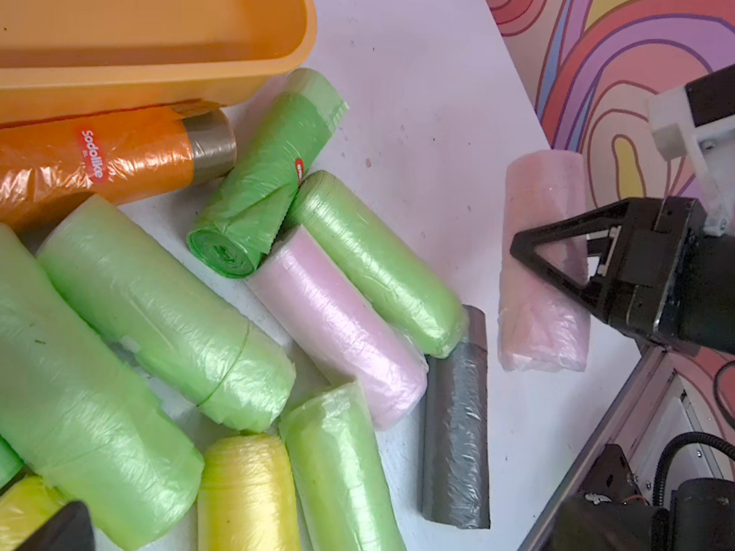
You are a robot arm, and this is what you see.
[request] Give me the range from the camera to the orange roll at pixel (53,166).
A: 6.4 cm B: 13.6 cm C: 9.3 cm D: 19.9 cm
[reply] D
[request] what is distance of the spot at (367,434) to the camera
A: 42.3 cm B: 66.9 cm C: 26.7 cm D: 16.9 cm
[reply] C
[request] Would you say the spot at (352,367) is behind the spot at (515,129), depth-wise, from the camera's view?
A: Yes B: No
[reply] B
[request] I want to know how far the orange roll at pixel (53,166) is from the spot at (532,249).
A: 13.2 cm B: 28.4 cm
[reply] B
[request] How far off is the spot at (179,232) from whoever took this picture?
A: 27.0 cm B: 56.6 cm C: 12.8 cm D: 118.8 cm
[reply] A
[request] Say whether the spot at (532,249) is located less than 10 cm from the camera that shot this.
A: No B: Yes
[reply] A
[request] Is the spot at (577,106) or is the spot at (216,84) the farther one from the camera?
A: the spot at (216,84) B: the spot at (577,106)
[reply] B
